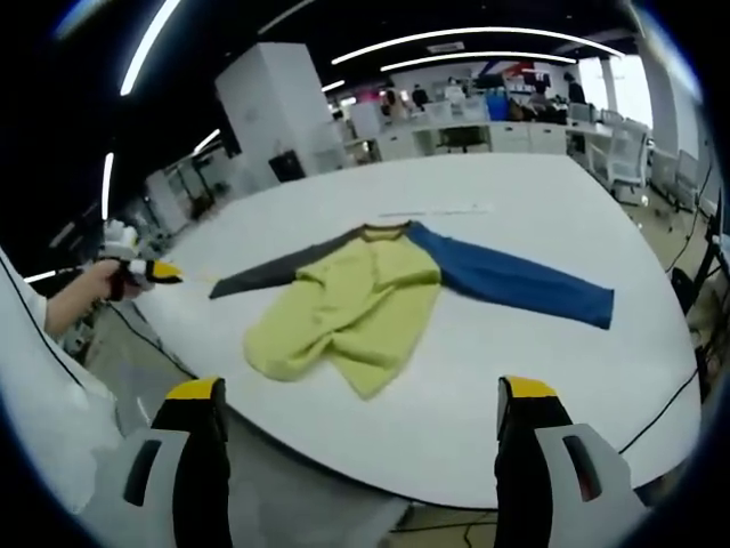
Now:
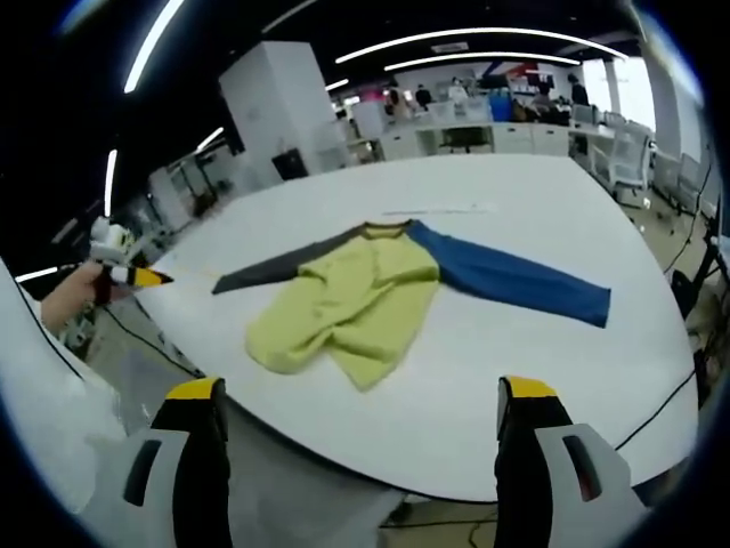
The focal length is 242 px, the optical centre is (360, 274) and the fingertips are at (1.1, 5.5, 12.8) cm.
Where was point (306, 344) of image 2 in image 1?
[305, 350]
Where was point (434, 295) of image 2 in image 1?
[436, 298]
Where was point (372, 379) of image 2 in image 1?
[374, 386]
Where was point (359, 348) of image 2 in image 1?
[360, 355]
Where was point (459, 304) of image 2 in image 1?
[461, 307]
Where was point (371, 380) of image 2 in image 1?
[373, 387]
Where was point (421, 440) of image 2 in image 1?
[424, 447]
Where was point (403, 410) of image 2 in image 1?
[406, 417]
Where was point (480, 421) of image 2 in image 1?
[481, 424]
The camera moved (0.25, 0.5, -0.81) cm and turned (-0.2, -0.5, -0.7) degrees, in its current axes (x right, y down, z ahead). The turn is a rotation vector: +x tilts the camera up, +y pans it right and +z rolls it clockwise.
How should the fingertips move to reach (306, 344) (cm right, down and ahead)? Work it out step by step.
Same point in image 1: (305, 350)
Lens distortion: small
Corrected for the turn = (305, 350) rotated by (0.2, 0.5, 0.7) degrees = (306, 348)
Parallax in y = 348 − 344 = 4 px, too small to triangulate
Depth by eye ≈ 34.5 cm
Right of the camera ≈ -8.2 cm
Down from the camera ≈ 10.4 cm
Offset = (right, down, depth) − fingertips = (-8.2, 10.4, 34.5) − (1.1, 5.5, 12.8) = (-9.3, 4.9, 21.7) cm
Between the fingers? no
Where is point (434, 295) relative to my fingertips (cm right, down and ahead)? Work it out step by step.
Same point in image 1: (436, 298)
Lens distortion: small
Corrected for the turn = (436, 298) rotated by (0.2, 0.5, 0.7) degrees = (438, 298)
Parallax in x = 438 − 434 = 4 px, too small to triangulate
Depth by eye ≈ 37.4 cm
Right of the camera ≈ 11.7 cm
Down from the camera ≈ 3.3 cm
Offset = (right, down, depth) − fingertips = (11.7, 3.3, 37.4) − (1.1, 5.5, 12.8) = (10.6, -2.2, 24.6) cm
Between the fingers? no
